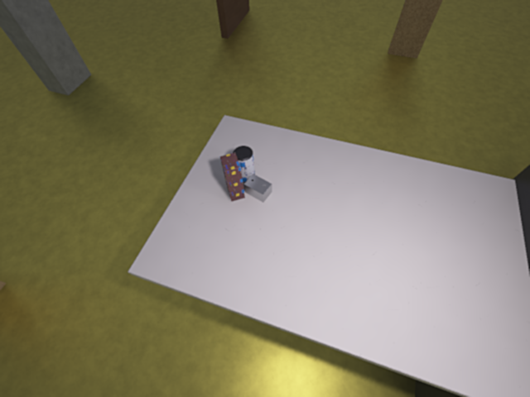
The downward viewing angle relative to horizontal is 57 degrees.
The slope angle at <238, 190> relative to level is 90 degrees.
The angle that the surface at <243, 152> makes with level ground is 0 degrees.
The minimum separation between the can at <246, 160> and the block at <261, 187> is 0.4 in.
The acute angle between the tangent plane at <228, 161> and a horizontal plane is 0 degrees.
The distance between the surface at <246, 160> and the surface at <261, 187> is 4.0 in.
